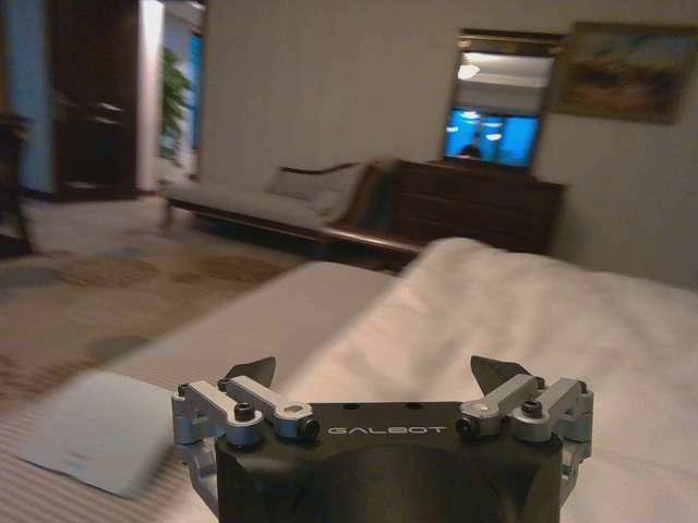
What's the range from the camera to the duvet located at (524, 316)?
Approx. 898 mm
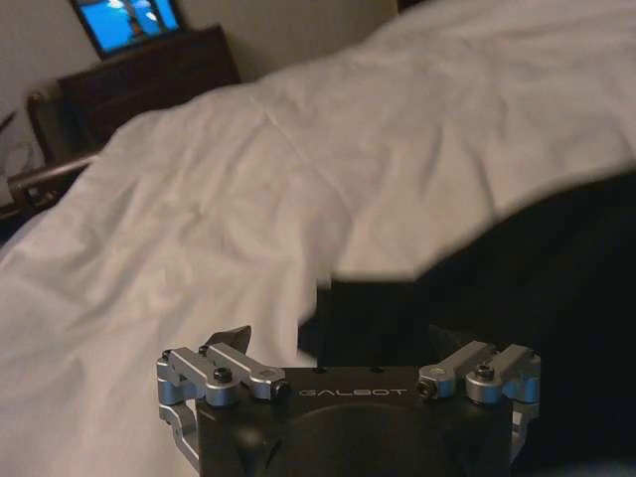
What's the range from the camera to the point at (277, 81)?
Approx. 1288 mm
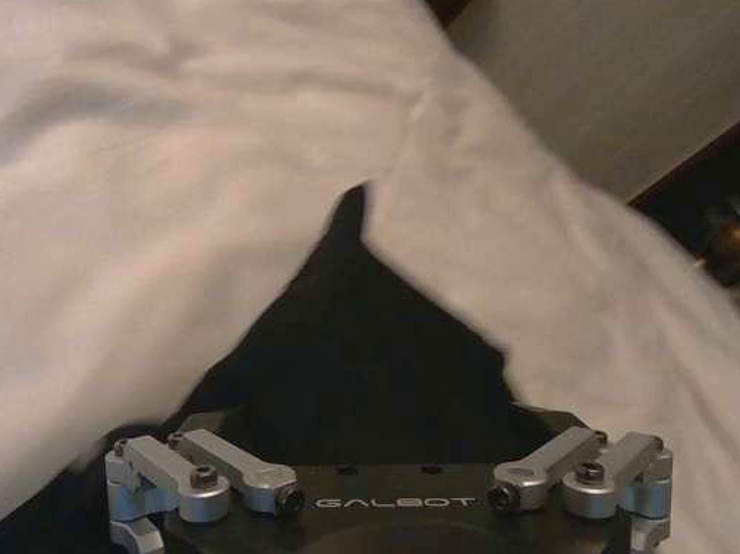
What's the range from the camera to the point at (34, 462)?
Approx. 170 mm
